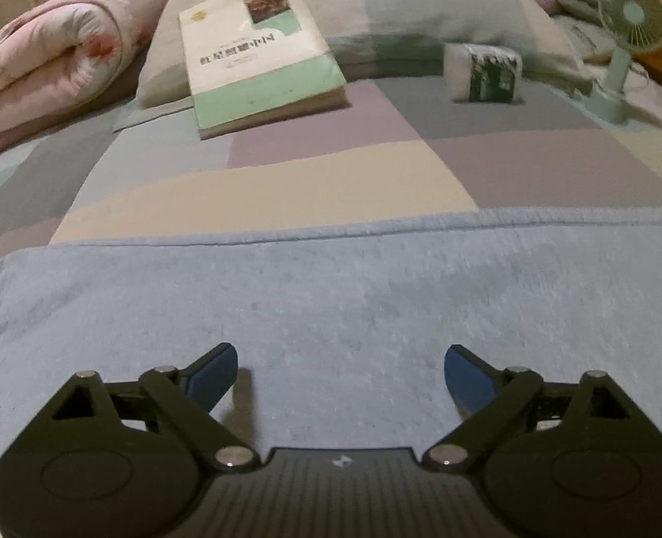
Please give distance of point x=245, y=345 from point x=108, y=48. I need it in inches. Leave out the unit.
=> 23.0
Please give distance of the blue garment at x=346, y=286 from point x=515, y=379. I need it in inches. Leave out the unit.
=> 4.5
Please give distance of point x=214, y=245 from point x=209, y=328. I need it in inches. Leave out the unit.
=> 2.6
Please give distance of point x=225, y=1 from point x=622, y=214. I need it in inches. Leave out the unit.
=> 20.6
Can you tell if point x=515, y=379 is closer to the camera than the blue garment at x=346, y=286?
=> yes
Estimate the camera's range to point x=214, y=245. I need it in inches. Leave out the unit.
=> 8.9
